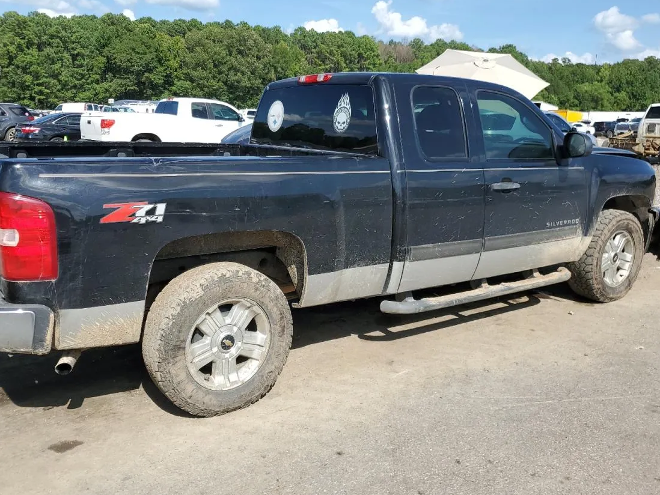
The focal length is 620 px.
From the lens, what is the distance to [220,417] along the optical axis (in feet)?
11.9

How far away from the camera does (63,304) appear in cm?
303

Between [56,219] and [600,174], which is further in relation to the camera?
[600,174]

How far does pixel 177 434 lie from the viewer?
11.2 feet

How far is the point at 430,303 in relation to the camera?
439 cm

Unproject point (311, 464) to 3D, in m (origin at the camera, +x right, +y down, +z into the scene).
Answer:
(-0.10, 1.10, 3.16)

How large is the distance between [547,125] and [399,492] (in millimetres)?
3365

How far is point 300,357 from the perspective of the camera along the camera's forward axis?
4.56 metres

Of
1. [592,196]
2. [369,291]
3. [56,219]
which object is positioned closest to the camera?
[56,219]

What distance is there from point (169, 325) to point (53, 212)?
838 millimetres

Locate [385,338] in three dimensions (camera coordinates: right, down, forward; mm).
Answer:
(439, 720, 4954)

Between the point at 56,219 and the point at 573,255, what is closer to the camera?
the point at 56,219

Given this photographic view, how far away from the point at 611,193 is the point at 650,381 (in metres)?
1.92

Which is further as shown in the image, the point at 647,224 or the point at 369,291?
the point at 647,224

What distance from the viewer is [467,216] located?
4.44 meters

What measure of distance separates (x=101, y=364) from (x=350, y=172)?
7.23 ft

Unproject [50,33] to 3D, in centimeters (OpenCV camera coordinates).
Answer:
(-3430, -2625, 7484)

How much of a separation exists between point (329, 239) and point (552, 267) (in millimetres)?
2989

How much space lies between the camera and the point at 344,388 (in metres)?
4.03

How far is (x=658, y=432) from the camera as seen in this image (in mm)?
3556

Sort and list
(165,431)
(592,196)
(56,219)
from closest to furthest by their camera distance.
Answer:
1. (56,219)
2. (165,431)
3. (592,196)

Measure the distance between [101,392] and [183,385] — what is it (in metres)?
0.82

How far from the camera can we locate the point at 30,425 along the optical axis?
3.47m
